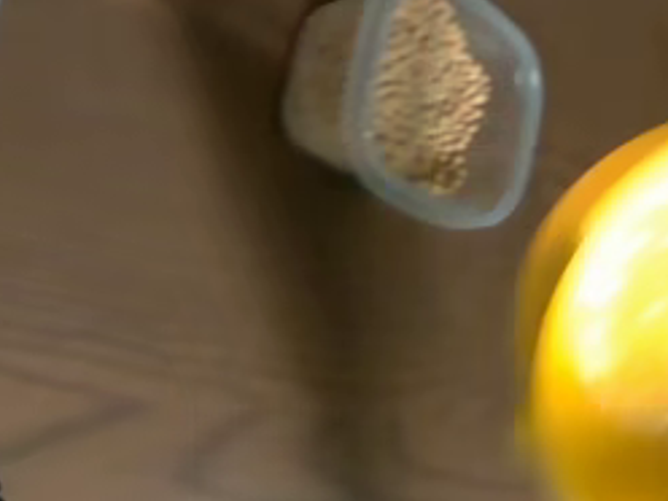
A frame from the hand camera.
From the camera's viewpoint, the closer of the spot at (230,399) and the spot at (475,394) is the spot at (230,399).
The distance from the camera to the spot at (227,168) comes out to 44.1 centimetres.
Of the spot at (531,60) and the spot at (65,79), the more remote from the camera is the spot at (531,60).
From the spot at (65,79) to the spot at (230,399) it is 19.0 centimetres.
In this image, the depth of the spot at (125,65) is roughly 38.6 centimetres.
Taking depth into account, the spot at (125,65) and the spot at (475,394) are 38.4 centimetres apart.
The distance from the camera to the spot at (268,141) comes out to 45.9 centimetres.
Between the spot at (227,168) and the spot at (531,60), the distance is 19.4 centimetres.
